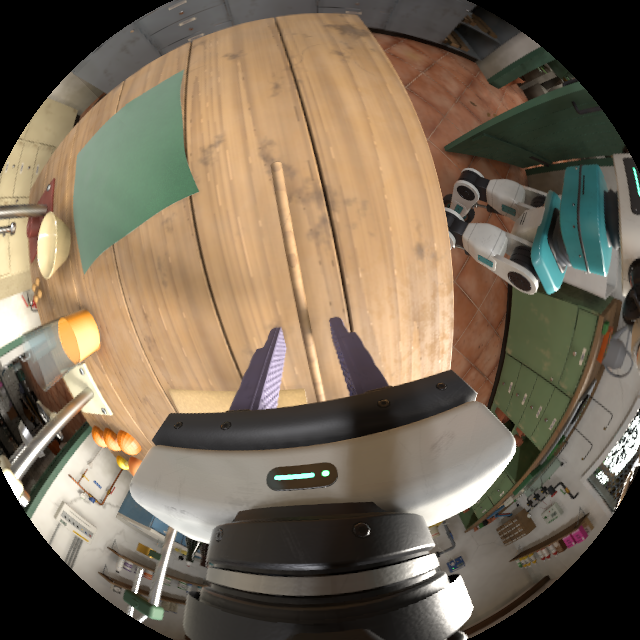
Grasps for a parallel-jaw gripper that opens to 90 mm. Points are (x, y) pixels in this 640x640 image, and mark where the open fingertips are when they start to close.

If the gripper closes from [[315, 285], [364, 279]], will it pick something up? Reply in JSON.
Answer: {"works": false, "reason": "misses"}

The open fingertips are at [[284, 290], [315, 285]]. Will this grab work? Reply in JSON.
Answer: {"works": true}

